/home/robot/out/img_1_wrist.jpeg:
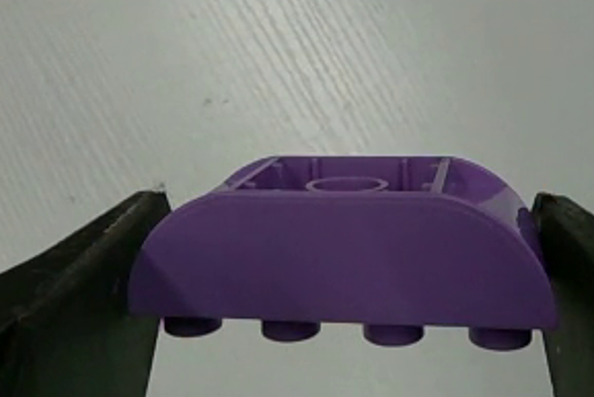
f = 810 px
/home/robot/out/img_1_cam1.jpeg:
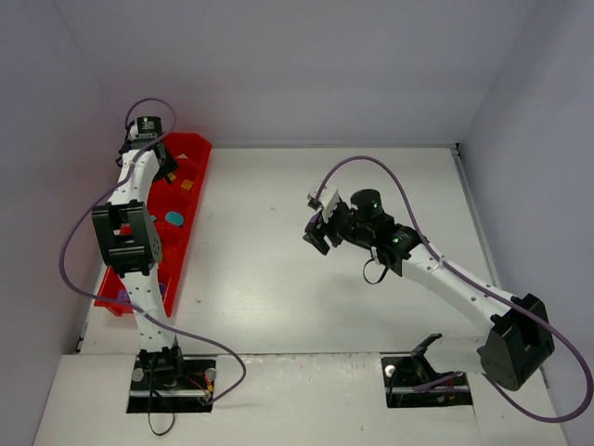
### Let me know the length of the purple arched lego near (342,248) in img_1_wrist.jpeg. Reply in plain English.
Estimated 2.2 inches.

